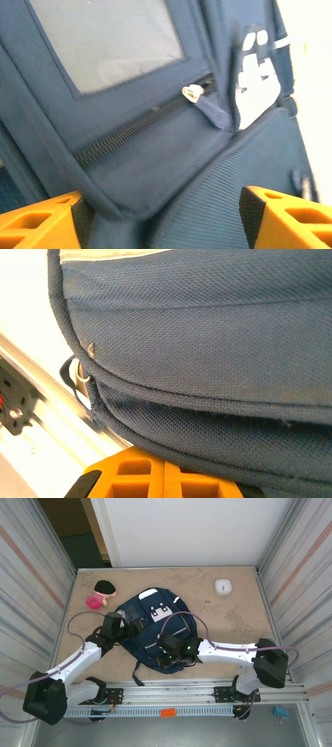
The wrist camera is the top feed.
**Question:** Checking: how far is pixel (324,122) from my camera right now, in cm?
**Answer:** 51.9 cm or so.

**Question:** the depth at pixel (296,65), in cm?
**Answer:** It's 44.8 cm away.

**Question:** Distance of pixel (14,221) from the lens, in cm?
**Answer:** 6.6 cm from the camera.

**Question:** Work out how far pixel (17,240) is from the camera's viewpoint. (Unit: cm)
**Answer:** Its depth is about 5.8 cm.

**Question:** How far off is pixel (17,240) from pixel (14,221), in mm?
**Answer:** I'd say 11 mm.

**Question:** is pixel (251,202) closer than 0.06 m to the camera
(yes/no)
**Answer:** No.

